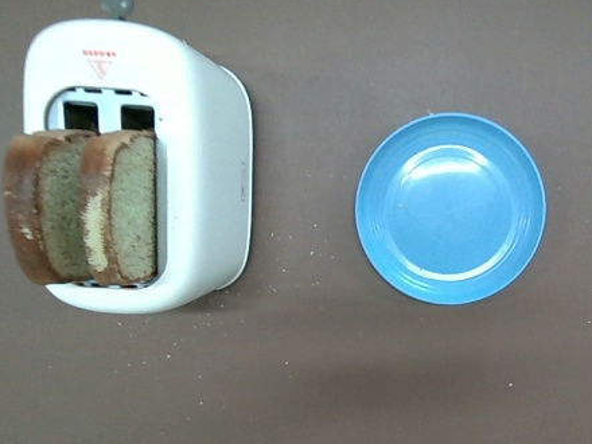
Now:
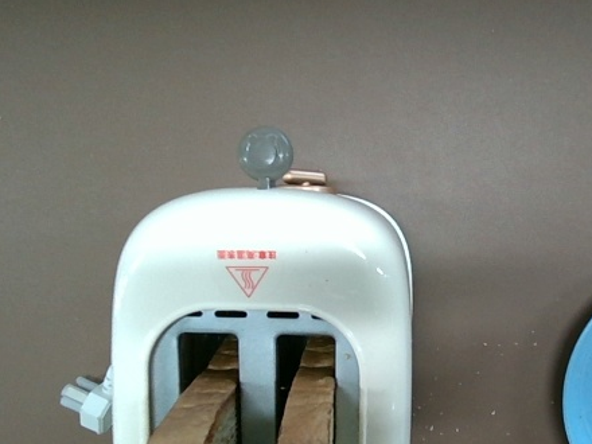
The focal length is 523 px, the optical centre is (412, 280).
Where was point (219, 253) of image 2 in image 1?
[84, 51]
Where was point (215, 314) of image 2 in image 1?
[84, 90]
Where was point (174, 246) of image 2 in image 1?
[57, 47]
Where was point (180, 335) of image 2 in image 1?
[64, 103]
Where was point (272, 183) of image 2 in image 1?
[121, 19]
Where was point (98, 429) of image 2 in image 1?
hidden
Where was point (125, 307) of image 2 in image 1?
[30, 82]
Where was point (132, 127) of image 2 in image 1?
[57, 6]
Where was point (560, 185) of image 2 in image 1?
[361, 62]
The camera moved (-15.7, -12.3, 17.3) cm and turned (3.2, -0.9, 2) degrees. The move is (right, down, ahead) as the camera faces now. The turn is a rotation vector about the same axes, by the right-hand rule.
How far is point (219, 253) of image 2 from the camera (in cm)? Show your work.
In image 1: (84, 51)
Lens distortion: small
With the camera's turn undone = (84, 51) rotated by (-3.2, 0.9, -2) degrees = (95, 98)
Parallax in y = 98 - 253 = -155 px
Pixels from centre = 98 - 280 = -182 px
Depth = (focal length * move down - pixels from centre * move ahead) / parallax = (523 * (-12.3) - (-182) * 17.3) / (-155) = (-6432.9 - (-3148.6)) / (-155) = -3284.3 / (-155) = 21.2 cm
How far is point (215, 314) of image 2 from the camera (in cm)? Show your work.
In image 1: (84, 90)
Lens distortion: small
With the camera's turn undone = (84, 90) rotated by (-3.2, 0.9, -2) degrees = (95, 135)
Parallax in y = 135 - 314 = -179 px
Pixels from centre = 135 - 280 = -145 px
Depth = (focal length * move down - pixels from centre * move ahead) / parallax = (523 * (-12.3) - (-145) * 17.3) / (-179) = (-6432.9 - (-2508.5)) / (-179) = -3924.4 / (-179) = 21.9 cm
